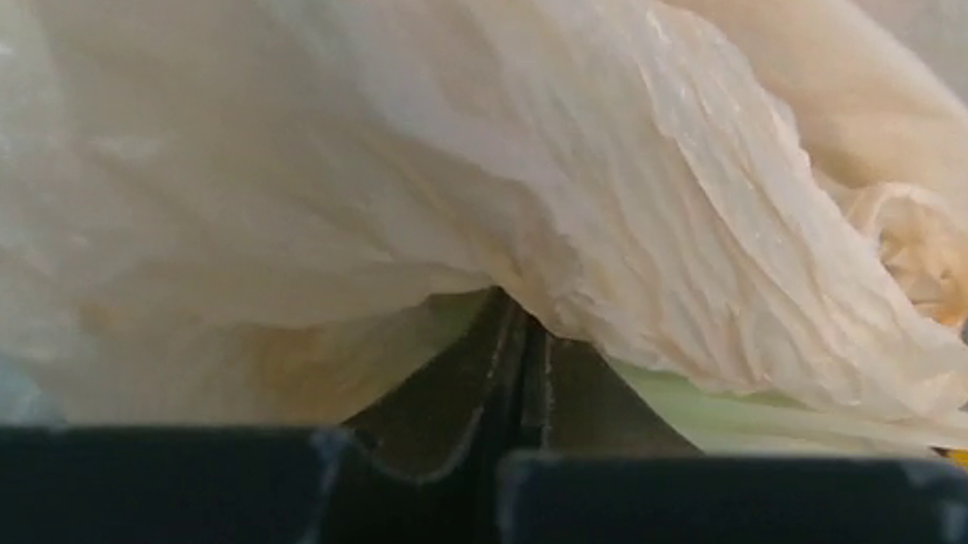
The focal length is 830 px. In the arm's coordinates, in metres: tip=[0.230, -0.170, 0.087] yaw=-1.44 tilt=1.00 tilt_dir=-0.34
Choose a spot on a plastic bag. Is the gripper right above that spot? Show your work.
Plastic bag: at (311, 74)
Spot straight below the gripper: (535, 292)
Error right in the image: about -0.037 m
Error up in the image: about 0.037 m
Image right, in the arm's axes = (cos(yaw), sin(yaw)) = (cos(-1.44), sin(-1.44)) = (0.130, -0.991)
Image up, in the arm's axes = (-sin(yaw), cos(yaw)) = (0.991, 0.130)
Move = error right * image right + error up * image up = -0.037 * (0.130, -0.991) + 0.037 * (0.991, 0.130) = (0.032, 0.041) m
New position = tip + move = (0.230, -0.170) + (0.032, 0.041) = (0.262, -0.129) m
Distance to move = sqrt(0.032^2 + 0.041^2) = 0.052 m
Lined up (within 0.02 m)? 0.052 >= 0.02, so no
